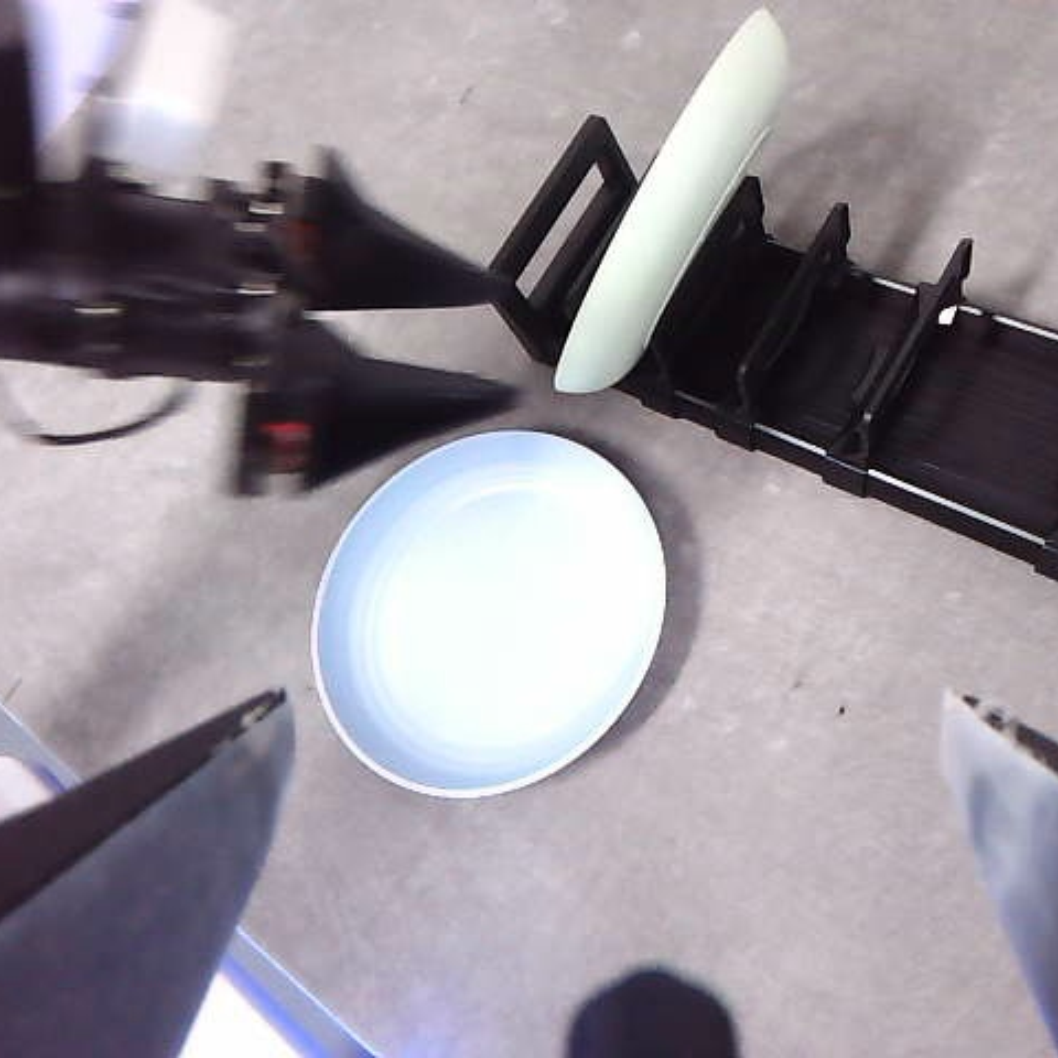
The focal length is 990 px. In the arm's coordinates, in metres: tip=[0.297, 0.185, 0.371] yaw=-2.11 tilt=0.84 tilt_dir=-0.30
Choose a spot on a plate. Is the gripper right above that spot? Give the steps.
Plate: pixel (492, 607)
Going straight down, the gripper lands at: (831, 916)
Offset right in the picture ~ -0.171 m
Offset up in the picture ~ 0.160 m
Picture right, in the arm's axes = (cos(yaw), sin(yaw)) = (cos(-2.11), sin(-2.11)) = (-0.513, -0.858)
Picture up, in the arm's axes = (-sin(yaw), cos(yaw)) = (0.858, -0.513)
Move = offset right * picture right + offset up * picture up = -0.171 * (-0.513, -0.858) + 0.160 * (0.858, -0.513) = (0.225, 0.065) m
New position = tip + move = (0.297, 0.185) + (0.225, 0.065) = (0.522, 0.250) m
Distance to move = sqrt(0.225**2 + 0.065**2) = 0.234 m
Lined up (within 0.02 m)? 0.234 >= 0.02, so no
